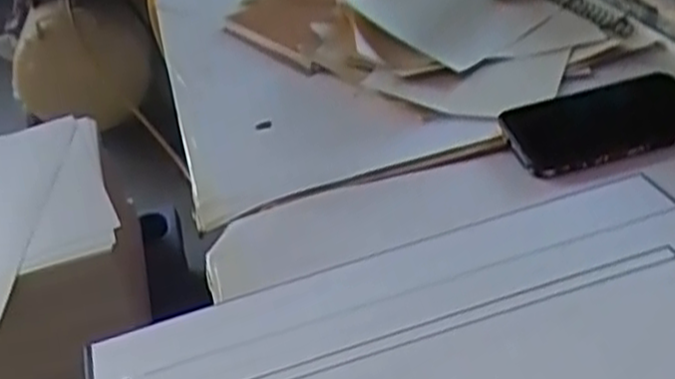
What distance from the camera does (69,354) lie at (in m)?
1.07

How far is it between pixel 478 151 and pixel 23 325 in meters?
0.74

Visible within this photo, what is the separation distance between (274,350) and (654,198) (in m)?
0.26

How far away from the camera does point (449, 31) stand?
0.77 metres

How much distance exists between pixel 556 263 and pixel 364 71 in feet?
0.99

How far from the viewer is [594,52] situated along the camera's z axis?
0.68 metres

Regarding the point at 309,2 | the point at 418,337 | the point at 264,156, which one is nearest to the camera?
the point at 418,337

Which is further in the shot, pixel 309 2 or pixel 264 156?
pixel 309 2

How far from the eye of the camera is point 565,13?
0.74 meters

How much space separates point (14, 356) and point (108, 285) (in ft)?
0.49

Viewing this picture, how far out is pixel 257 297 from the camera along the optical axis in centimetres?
50.2

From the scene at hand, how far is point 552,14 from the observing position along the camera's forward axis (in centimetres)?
75.3

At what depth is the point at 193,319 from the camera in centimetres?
48.8

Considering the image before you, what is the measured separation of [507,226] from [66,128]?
3.542 ft

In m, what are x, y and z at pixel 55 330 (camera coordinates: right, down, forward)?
(-0.377, 0.188, 1.070)

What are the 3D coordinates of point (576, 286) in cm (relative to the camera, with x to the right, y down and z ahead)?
(13.5, 5.5, 45.0)

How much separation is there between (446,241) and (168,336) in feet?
0.61

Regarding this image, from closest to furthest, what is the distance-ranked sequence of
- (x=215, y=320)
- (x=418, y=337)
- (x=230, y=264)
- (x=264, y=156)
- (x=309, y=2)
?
(x=418, y=337) → (x=215, y=320) → (x=230, y=264) → (x=264, y=156) → (x=309, y=2)

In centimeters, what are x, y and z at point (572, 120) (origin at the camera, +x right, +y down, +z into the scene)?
(17.7, -5.2, 59.8)

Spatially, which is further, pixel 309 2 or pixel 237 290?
pixel 309 2

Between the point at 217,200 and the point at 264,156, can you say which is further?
the point at 264,156

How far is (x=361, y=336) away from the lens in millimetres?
444

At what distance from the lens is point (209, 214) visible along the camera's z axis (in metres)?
0.59
